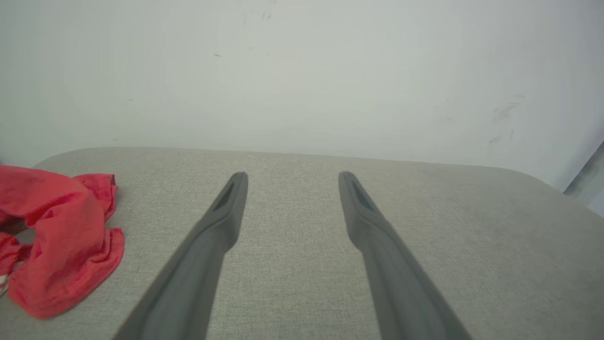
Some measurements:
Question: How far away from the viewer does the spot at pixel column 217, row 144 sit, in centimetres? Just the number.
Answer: 62.2

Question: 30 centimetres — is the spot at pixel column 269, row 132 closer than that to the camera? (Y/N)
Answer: N.

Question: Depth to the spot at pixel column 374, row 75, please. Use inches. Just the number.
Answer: 23.0

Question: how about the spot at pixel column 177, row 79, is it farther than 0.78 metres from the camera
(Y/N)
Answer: N.

